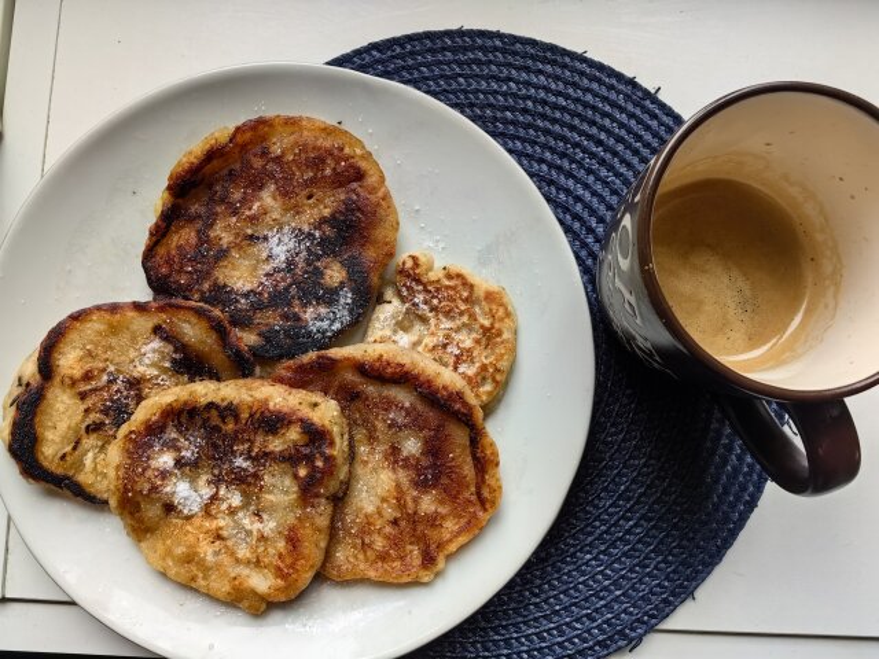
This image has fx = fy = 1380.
**Question:** How much is the width of the coffee in mug at (745, 271)?
A) 140 millimeters
B) 29 millimeters
C) 309 millimeters
D) 64 millimeters
**Answer:** D) 64 millimeters

**Question:** Tell me if the charred pancake at (275, 232) would slide into a 200 millimeters opening without touching the sides.
A) No
B) Yes
**Answer:** B) Yes

**Question:** From this vantage point, how far off is the coffee in mug at (745, 271)?
A) 533 millimeters
B) 772 millimeters
**Answer:** A) 533 millimeters

**Question:** the depth at the charred pancake at (275, 232)?
A) 258 millimeters
B) 1138 millimeters
C) 542 millimeters
D) 123 millimeters
**Answer:** C) 542 millimeters

